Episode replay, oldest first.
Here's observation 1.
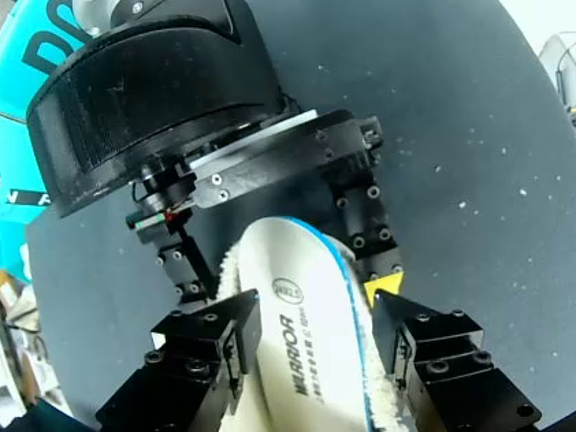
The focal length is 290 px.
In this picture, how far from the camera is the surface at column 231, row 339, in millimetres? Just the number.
86
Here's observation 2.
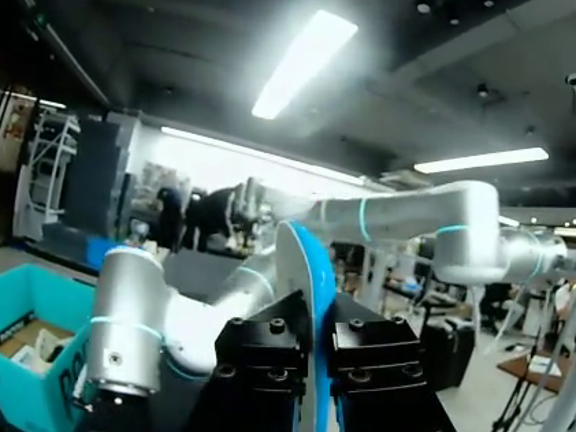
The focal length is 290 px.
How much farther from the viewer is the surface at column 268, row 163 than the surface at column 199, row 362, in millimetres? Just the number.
4586
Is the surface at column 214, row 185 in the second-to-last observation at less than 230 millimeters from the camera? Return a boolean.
true
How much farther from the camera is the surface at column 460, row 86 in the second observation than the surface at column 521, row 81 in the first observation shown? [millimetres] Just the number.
2317
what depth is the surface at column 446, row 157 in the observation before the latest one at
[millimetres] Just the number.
150
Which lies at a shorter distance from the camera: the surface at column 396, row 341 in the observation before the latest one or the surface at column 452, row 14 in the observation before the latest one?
surface at column 396, row 341 in the observation before the latest one
